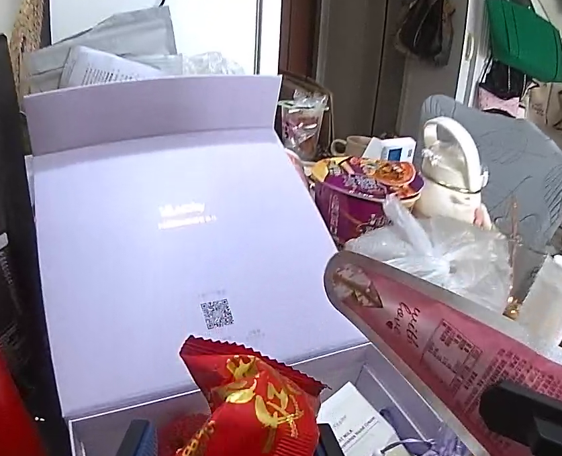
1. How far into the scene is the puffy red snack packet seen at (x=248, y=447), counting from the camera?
It's roughly 8.5 centimeters from the lens.
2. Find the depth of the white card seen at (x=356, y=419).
25.5 centimeters from the camera.
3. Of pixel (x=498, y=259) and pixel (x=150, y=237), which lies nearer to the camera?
That would be pixel (x=150, y=237).
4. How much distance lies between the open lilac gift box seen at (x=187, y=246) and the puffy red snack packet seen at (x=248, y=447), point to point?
approx 21.6 centimeters
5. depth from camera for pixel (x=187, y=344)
Pixel (x=187, y=344) sits about 11.8 centimeters away.
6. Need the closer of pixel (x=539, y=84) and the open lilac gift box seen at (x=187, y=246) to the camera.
The open lilac gift box seen at (x=187, y=246) is in front.
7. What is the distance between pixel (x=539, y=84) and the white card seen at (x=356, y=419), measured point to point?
About 212.0 centimeters.
